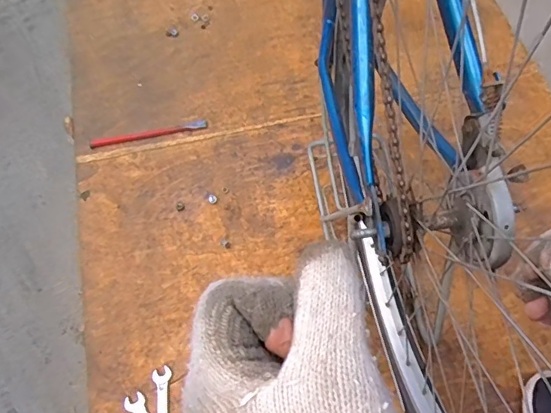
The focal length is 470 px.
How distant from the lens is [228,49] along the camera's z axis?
41.52 inches

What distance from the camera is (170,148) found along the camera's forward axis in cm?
94.4

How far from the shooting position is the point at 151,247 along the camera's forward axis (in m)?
0.848

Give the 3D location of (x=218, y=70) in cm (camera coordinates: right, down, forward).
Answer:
(-12.5, -29.5, 102.6)

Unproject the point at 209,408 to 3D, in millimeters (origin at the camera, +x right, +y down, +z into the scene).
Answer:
(-26, 78, 182)

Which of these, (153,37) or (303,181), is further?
(153,37)

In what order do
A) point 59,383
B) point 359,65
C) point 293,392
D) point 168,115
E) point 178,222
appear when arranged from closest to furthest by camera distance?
1. point 293,392
2. point 359,65
3. point 59,383
4. point 178,222
5. point 168,115

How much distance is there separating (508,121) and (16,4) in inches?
46.04

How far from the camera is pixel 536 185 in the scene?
870 mm

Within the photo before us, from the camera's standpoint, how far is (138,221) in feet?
2.869

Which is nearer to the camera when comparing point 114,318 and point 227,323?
point 227,323

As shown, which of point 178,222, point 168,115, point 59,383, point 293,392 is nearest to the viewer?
point 293,392

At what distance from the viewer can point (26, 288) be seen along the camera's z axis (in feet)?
2.754

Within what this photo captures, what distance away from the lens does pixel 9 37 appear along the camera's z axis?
3.653ft

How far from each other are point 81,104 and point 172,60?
0.217 m

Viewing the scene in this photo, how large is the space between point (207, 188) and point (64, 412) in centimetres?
44.0

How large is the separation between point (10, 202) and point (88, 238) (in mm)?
198

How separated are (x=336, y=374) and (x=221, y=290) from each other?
57 mm

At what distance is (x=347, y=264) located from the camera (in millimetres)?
200

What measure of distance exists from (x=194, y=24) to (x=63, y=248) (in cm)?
57.9

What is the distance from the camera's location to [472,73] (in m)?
0.451

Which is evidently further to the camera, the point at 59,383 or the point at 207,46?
the point at 207,46

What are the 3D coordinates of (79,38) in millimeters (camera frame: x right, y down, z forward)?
(-448, -383, 1076)
